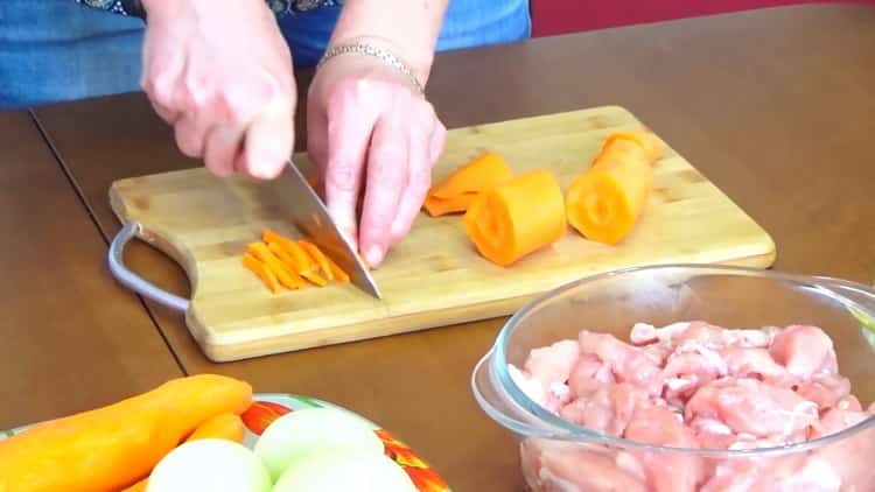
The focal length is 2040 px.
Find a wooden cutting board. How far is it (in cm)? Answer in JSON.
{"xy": [427, 251], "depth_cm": 134.1}
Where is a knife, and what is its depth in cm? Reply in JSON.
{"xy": [319, 225], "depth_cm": 133.5}
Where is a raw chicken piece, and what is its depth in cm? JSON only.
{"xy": [753, 407], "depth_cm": 104.0}
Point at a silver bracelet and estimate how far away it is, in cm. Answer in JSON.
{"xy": [372, 53], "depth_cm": 142.4}
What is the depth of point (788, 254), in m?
1.335
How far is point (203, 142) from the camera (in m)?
1.342
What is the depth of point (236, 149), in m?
1.328
